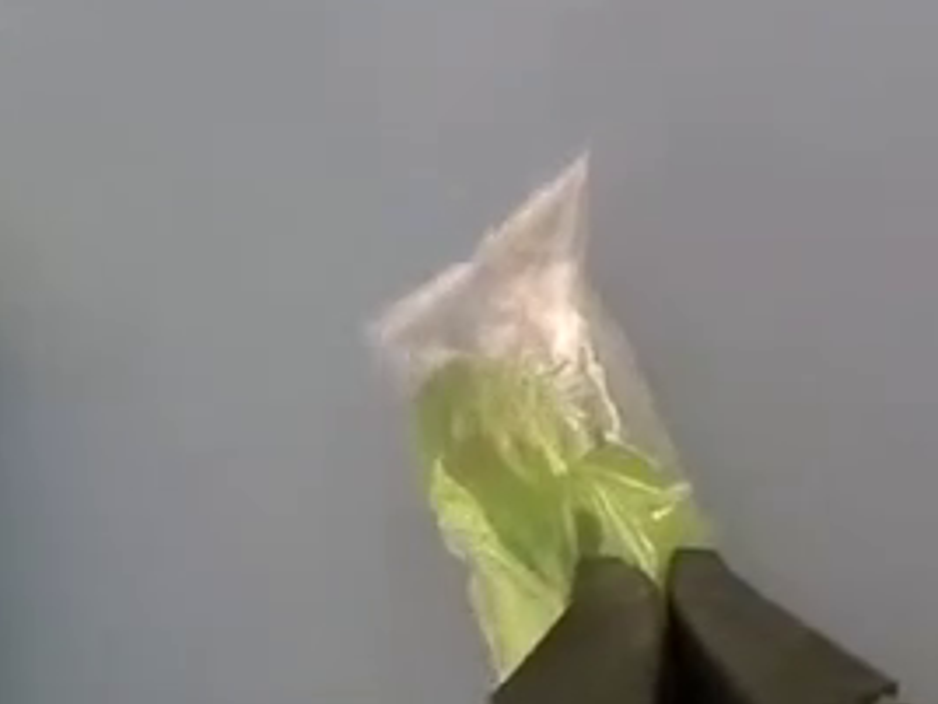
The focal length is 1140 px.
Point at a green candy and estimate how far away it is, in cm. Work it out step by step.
Pixel: (533, 460)
Opposite edges: (417, 460), (645, 381)
Apparent size = √((645 − 417)² + (460 − 381)²) = 241 px
True size ≈ 2.8 cm
Depth = focal length × true size ÷ apparent size = 1140 × 2.8 ÷ 241 = 13.2 cm
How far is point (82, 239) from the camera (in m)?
0.18
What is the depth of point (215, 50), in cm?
18.7
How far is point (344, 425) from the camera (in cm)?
14.5
